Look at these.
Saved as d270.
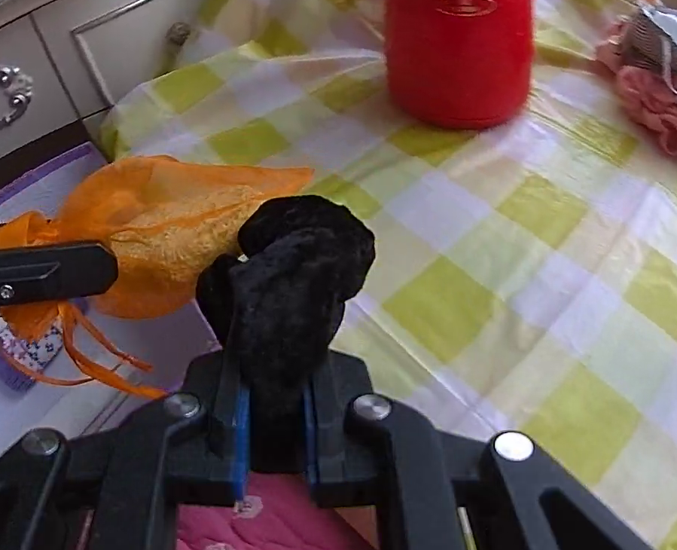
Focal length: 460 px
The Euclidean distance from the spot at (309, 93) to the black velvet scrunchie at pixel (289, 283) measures 37 cm.
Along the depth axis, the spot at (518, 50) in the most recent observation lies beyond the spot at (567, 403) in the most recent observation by 9 cm.
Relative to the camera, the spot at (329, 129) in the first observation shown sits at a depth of 38 cm.
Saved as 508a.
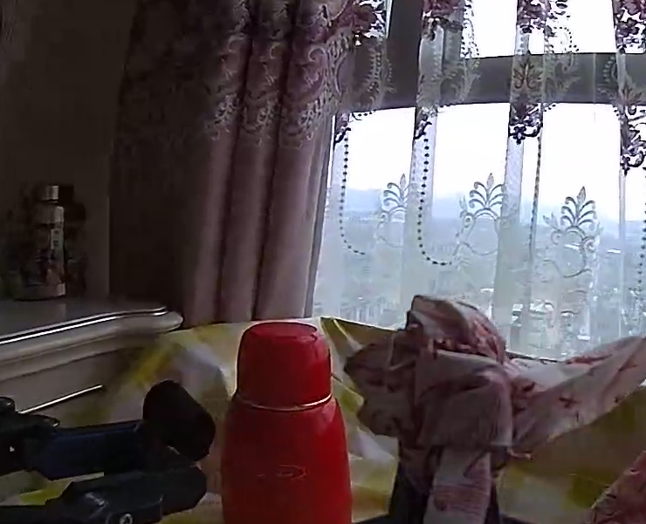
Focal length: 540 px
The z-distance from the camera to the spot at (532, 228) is 71 cm.
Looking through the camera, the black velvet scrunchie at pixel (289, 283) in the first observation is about 10 cm away.
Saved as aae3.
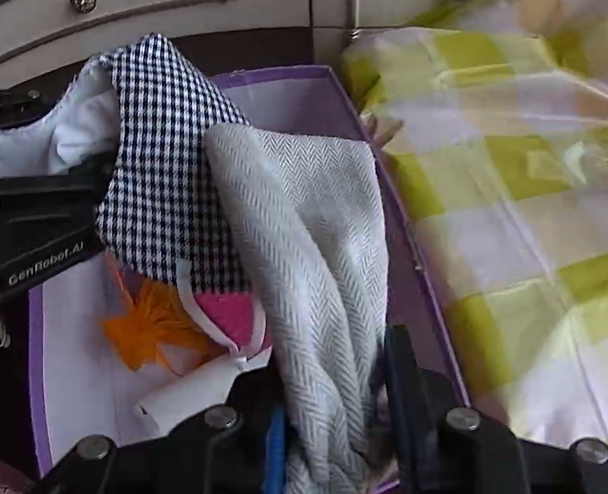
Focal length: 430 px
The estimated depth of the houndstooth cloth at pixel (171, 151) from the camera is 15 cm.
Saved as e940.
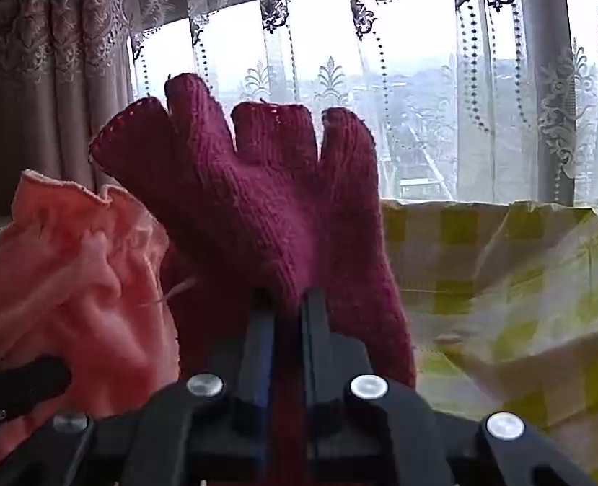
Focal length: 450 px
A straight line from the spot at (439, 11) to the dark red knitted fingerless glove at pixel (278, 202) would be 60 cm long.
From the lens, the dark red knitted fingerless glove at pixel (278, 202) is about 12 cm away.
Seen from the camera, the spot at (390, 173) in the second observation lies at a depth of 86 cm.
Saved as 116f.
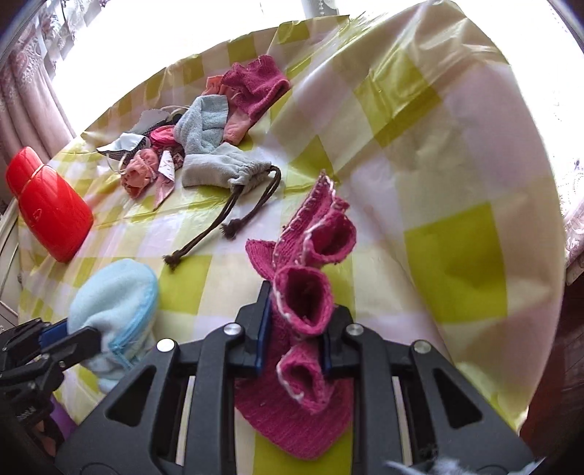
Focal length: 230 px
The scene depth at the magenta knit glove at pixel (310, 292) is 8 cm.
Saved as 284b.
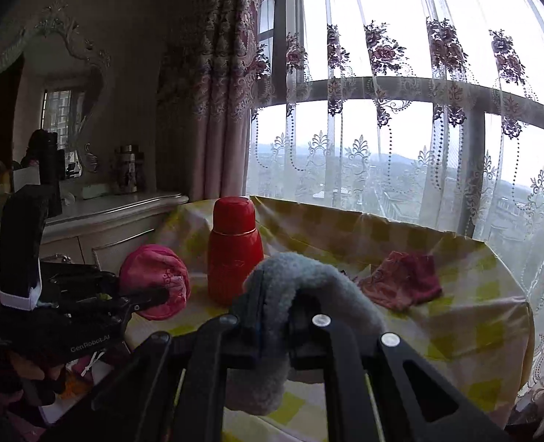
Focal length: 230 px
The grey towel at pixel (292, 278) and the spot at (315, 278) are 1 cm apart.
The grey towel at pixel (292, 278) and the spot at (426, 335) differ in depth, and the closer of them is the grey towel at pixel (292, 278).
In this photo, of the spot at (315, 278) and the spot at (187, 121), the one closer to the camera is the spot at (315, 278).
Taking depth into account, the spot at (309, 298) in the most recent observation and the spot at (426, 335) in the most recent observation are 44 cm apart.
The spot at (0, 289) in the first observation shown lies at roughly 11 cm from the camera.
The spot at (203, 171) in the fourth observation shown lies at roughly 12 cm from the camera.
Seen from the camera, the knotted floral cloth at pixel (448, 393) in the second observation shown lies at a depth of 10 cm.
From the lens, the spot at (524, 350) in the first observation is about 25 cm away.
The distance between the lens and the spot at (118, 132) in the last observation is 79 cm.
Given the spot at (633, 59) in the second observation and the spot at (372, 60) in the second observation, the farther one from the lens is the spot at (372, 60) in the second observation.
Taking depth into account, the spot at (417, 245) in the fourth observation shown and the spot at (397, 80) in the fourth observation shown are 26 cm apart.
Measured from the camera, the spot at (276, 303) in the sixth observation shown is 9 cm away.
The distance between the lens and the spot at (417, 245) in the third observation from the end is 67 cm.
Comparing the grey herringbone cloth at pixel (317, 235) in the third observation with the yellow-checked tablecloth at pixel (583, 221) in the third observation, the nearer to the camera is the grey herringbone cloth.
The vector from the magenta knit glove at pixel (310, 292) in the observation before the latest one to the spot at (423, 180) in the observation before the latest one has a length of 8 cm.
